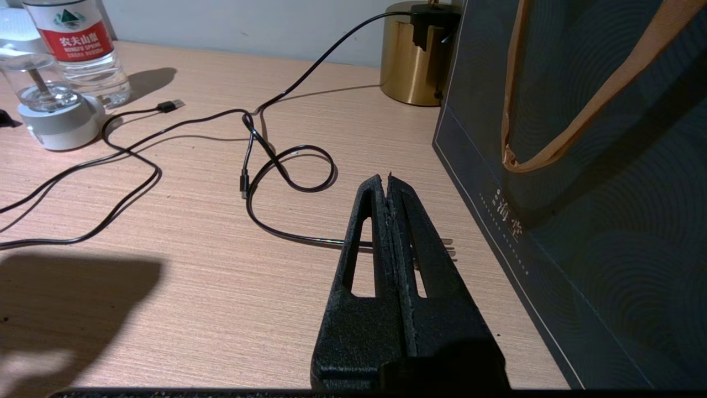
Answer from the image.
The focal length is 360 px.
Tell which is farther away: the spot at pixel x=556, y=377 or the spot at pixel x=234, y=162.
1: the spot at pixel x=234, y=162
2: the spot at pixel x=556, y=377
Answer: 1
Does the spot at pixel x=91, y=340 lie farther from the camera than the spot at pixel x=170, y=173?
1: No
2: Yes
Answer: 1
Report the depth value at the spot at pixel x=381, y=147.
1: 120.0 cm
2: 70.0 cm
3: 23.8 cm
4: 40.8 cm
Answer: 4
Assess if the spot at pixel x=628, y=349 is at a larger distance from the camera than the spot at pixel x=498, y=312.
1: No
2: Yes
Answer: 1
